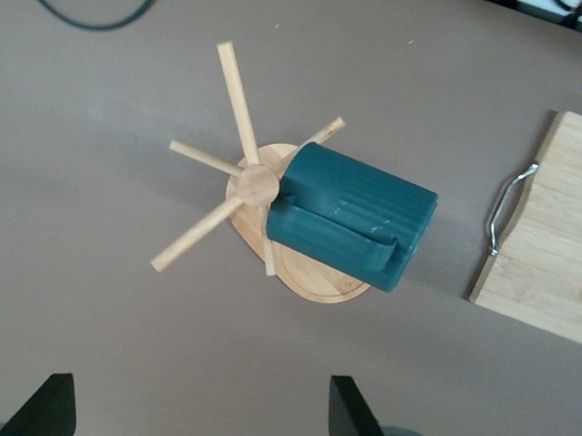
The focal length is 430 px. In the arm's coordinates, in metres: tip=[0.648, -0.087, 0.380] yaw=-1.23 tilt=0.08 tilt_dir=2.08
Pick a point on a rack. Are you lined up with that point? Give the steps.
Rack: at (253, 178)
Going straight down, the gripper lands at: (243, 255)
Gap right in the image ≈ 0.019 m
Gap up in the image ≈ 0.086 m
Image right, in the arm's axes = (cos(yaw), sin(yaw)) = (cos(-1.23), sin(-1.23)) = (0.334, -0.942)
Image up, in the arm's axes = (-sin(yaw), cos(yaw)) = (0.942, 0.334)
Move = gap right × image right + gap up × image up = 0.019 × (0.334, -0.942) + 0.086 × (0.942, 0.334) = (0.087, 0.011) m
Target = tip + move = (0.648, -0.087) + (0.087, 0.011) = (0.735, -0.076) m
Length of the move = √(0.087² + 0.011²) = 0.088 m
Lined up (within 0.02 m)? 0.088 ≥ 0.02, so no
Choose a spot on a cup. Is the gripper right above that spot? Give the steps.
Cup: at (351, 229)
Going straight down, the gripper lands at: (243, 255)
Gap right in the image ≈ 0.080 m
Gap up in the image ≈ 0.054 m
Image right, in the arm's axes = (cos(yaw), sin(yaw)) = (cos(-1.23), sin(-1.23)) = (0.334, -0.942)
Image up, in the arm's axes = (-sin(yaw), cos(yaw)) = (0.942, 0.334)
Move = gap right × image right + gap up × image up = 0.080 × (0.334, -0.942) + 0.054 × (0.942, 0.334) = (0.078, -0.057) m
Target = tip + move = (0.648, -0.087) + (0.078, -0.057) = (0.726, -0.144) m
Length of the move = √(0.078² + (-0.057)²) = 0.097 m
Lined up (within 0.02 m)? 0.097 ≥ 0.02, so no
